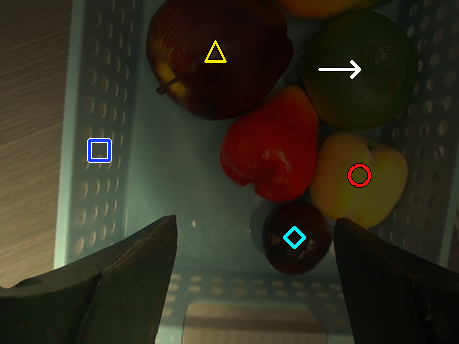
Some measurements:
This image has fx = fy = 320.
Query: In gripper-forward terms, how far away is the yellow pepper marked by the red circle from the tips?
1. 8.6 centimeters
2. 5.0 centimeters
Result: 2.
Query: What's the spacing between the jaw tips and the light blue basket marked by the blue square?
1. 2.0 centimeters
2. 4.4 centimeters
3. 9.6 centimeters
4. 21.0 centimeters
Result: 3.
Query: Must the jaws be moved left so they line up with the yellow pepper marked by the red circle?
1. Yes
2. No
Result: 2.
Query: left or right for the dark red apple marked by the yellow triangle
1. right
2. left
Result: 2.
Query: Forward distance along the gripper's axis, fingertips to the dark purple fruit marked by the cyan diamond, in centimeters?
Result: 2.8 centimeters
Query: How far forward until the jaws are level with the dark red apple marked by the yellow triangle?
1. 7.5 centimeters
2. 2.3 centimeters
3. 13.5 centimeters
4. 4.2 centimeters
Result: 1.
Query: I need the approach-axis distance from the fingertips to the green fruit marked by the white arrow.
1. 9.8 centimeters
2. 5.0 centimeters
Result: 1.
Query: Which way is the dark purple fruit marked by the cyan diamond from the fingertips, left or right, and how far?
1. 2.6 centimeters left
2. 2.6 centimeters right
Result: 2.
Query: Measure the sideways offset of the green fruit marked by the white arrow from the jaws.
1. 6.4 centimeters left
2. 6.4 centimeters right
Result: 2.
